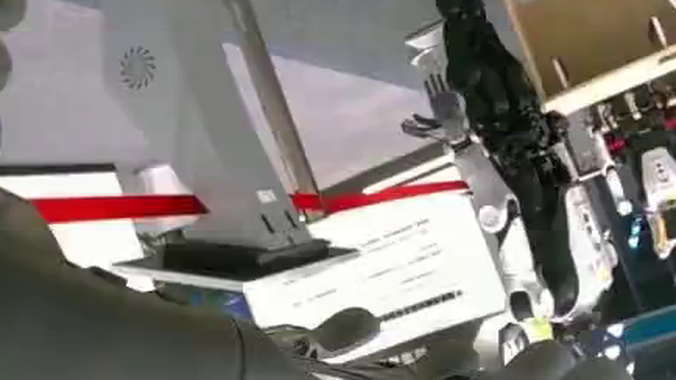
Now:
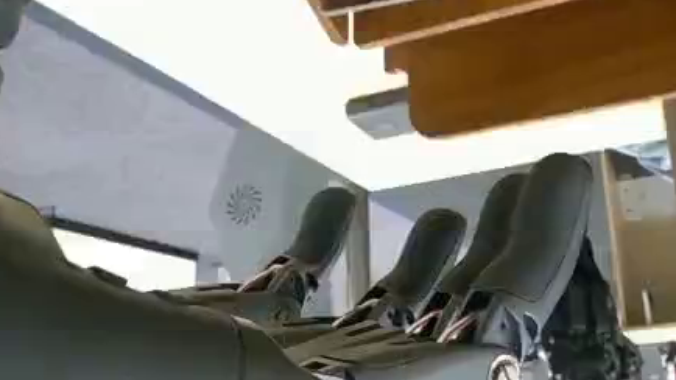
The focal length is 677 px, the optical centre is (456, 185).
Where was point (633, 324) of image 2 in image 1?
[552, 94]
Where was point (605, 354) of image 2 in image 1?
[532, 122]
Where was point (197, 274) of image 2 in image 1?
[121, 185]
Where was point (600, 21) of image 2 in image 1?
out of view
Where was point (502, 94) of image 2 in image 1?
out of view
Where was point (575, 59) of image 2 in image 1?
out of view
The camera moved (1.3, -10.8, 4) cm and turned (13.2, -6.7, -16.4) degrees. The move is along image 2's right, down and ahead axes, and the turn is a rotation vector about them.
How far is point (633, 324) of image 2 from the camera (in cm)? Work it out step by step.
Match in image 1: (552, 94)
Lens distortion: small
With the camera's turn undone = (552, 94) rotated by (-13.2, 6.7, 16.4) degrees = (634, 292)
Disparity in y = 292 - 324 = -32 px
Pixels from centre = 292 - 185 = 107 px
Depth = (focal length × move down - pixels from centre × move ahead) / disparity = (677 × (-10.8) - 107 × 4) / (-32) = (-7311.6 - 428) / (-32) = -7739.6 / (-32) = 241.9 cm
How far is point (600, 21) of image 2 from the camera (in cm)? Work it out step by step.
Match in image 1: out of view, so can't triangulate
Estimated depth ≈ 18.8 cm
